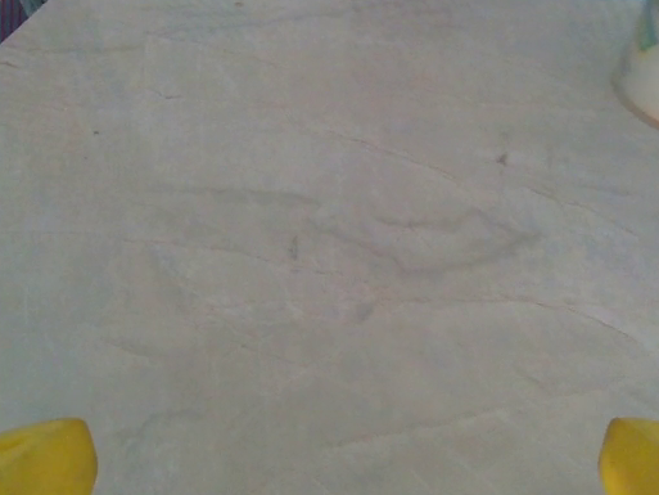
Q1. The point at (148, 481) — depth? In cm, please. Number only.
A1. 15.4

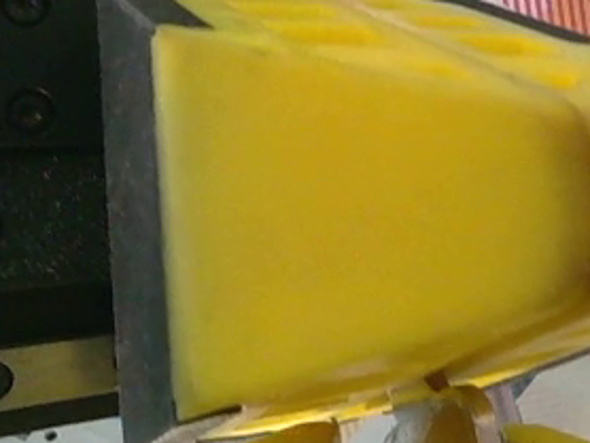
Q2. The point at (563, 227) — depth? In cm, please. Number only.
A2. 5.9

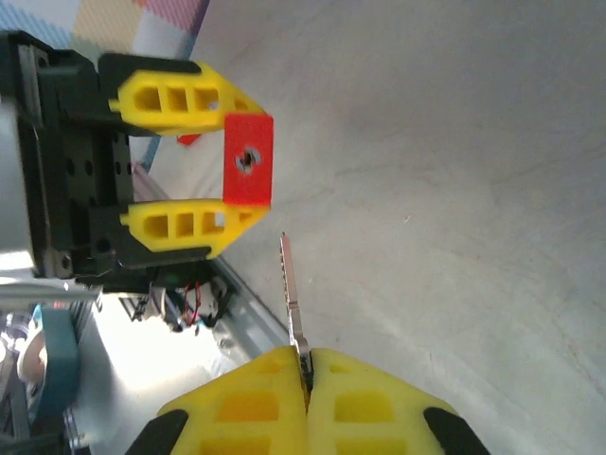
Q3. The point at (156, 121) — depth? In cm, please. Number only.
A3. 15.3

